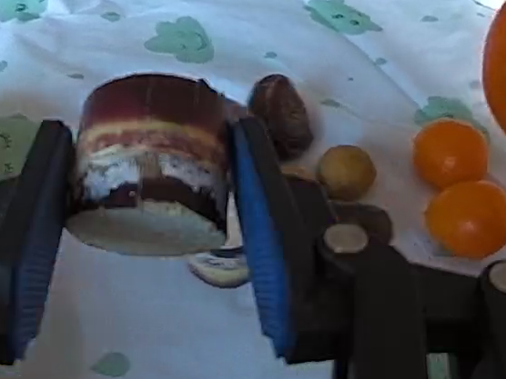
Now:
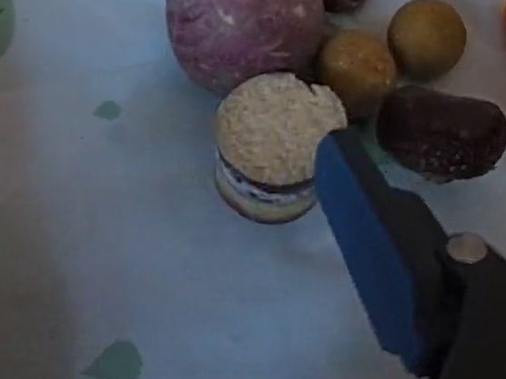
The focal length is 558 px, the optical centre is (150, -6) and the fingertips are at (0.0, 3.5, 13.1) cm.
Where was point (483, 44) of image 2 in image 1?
[392, 175]
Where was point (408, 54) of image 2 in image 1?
[329, 182]
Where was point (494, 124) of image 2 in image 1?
[385, 224]
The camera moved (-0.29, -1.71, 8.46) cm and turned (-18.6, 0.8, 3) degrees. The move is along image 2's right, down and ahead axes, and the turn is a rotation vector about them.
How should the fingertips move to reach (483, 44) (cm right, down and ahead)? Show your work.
Match in image 1: (392, 175)
Lens distortion: too large to triangulate
Depth by eye ≈ 17.8 cm
Right of the camera ≈ 12.2 cm
Down from the camera ≈ 1.8 cm
From the fingertips = (right, down, depth) - fingertips = (12.2, 1.8, 17.8) - (0.0, 3.5, 13.1) = (12.2, -1.7, 4.7) cm
Between the fingers? no
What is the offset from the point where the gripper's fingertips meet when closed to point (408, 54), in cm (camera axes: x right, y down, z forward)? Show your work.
Match in image 1: (329, 182)
Lens distortion: significant, but it mostly cancels in the depth
With the camera's turn undone = (329, 182) rotated by (18.6, -0.8, -3) degrees = (316, -15)
Parallax in x = 316 - 408 = -92 px
Pixels from centre = 316 - 150 = 166 px
Depth = (focal length · move right - pixels from centre · move ahead) / parallax = (558 · (-0.29) - 166 · 8.46) / (-92) = (-161.82 - 1404.36) / (-92) = -1566.18 / (-92) = 17.0 cm
Right of the camera ≈ 8.5 cm
Down from the camera ≈ 2.0 cm
From the fingertips = (right, down, depth) - fingertips = (8.5, 2.0, 17.0) - (0.0, 3.5, 13.1) = (8.5, -1.5, 3.9) cm
Between the fingers? no
